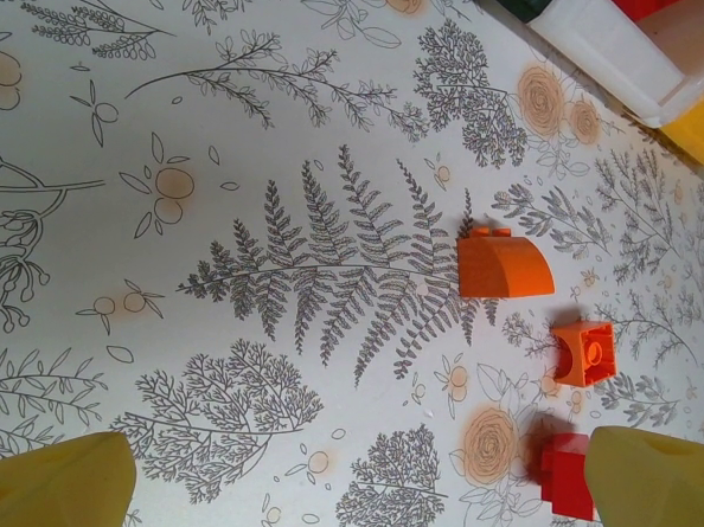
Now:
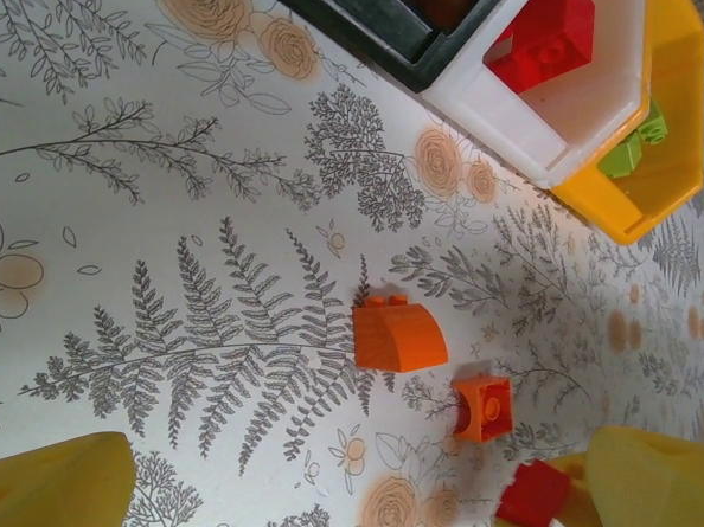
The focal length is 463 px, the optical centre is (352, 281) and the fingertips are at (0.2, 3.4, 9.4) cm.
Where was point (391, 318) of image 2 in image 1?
[498, 247]
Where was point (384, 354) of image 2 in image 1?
[489, 283]
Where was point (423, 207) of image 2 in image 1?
[525, 146]
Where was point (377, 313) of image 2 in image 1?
[483, 242]
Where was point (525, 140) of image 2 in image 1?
[637, 71]
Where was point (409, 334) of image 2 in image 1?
[516, 263]
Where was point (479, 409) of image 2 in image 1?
[581, 352]
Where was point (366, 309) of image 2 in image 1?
[471, 240]
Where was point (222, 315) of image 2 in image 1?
[340, 236]
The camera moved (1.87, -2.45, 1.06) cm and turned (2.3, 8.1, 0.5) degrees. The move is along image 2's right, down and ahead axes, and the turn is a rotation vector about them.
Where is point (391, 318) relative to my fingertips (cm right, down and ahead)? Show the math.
Same point in image 1: (498, 247)
Lens distortion: small
Corrected for the turn = (498, 247) rotated by (-2.3, -8.1, -0.5) degrees = (428, 266)
Parallax in y = 266 - 318 = -52 px
Pixels from centre = 266 - 281 = -15 px
Depth = (focal length * move down - pixels from centre * move ahead) / parallax = (463 * (-2.45) - (-15) * 1.06) / (-52) = (-1134.35 - (-15.9)) / (-52) = -1118.45 / (-52) = 21.5 cm
Right of the camera = (x - centre x) * depth / focal length = (391 - 352) * 21.5 / 463 = 1.8 cm
Down from the camera = (y - centre y) * depth / focal length = (318 - 281) * 21.5 / 463 = 1.7 cm
Offset = (right, down, depth) - fingertips = (1.8, 1.7, 21.5) - (0.2, 3.4, 9.4) = (1.6, -1.7, 12.1) cm
If I closed now, would that point be between the fingertips? no
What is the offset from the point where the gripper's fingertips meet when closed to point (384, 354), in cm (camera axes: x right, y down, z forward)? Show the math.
Same point in image 1: (489, 283)
Lens distortion: small
Corrected for the turn = (489, 283) rotated by (-2.3, -8.1, -0.5) degrees = (420, 300)
Parallax in y = 300 - 354 = -54 px
Pixels from centre = 300 - 281 = 19 px
Depth = (focal length * move down - pixels from centre * move ahead) / parallax = (463 * (-2.45) - 19 * 1.06) / (-54) = (-1134.35 - 20.14) / (-54) = -1154.49 / (-54) = 21.4 cm
Right of the camera = (x - centre x) * depth / focal length = (384 - 352) * 21.4 / 463 = 1.5 cm
Down from the camera = (y - centre y) * depth / focal length = (354 - 281) * 21.4 / 463 = 3.4 cm
Offset = (right, down, depth) - fingertips = (1.5, 3.4, 21.4) - (0.2, 3.4, 9.4) = (1.3, 0.0, 12.0) cm
If I closed now, would that point be between the fingertips? no
